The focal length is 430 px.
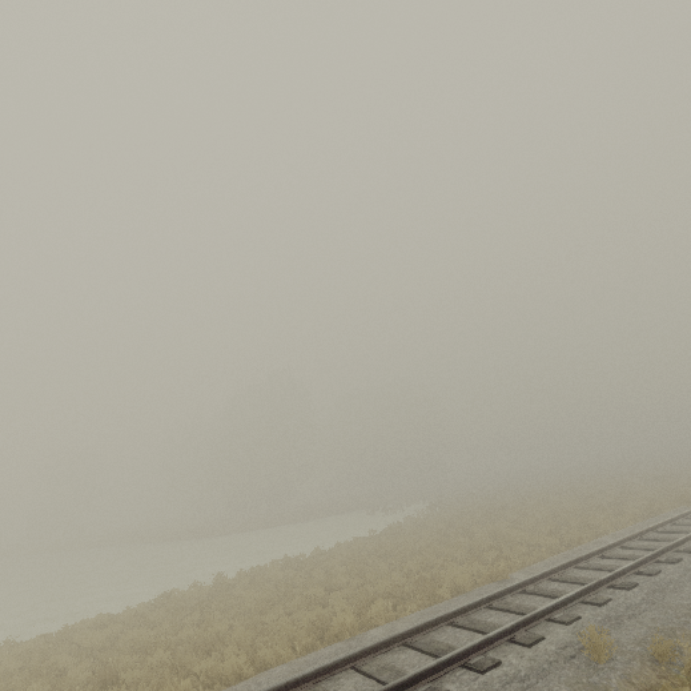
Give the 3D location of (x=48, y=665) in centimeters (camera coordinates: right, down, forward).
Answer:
(-757, 822, 1169)

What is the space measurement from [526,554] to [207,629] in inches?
442

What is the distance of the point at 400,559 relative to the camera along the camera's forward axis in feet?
58.4

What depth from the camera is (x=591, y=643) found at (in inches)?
285

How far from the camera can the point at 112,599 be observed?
22880mm

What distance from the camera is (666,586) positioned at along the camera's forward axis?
9.84 metres

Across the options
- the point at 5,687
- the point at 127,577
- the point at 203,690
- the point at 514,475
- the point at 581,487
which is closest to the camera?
the point at 203,690

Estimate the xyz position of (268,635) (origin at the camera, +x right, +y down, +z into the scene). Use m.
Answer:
(-2.02, 7.72, 11.86)

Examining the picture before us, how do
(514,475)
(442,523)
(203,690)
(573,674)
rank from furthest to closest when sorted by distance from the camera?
(514,475) > (442,523) > (203,690) > (573,674)

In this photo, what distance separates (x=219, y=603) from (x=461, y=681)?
9.97 metres

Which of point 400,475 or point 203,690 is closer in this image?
point 203,690

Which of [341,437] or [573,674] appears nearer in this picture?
[573,674]

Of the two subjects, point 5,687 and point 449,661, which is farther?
point 5,687
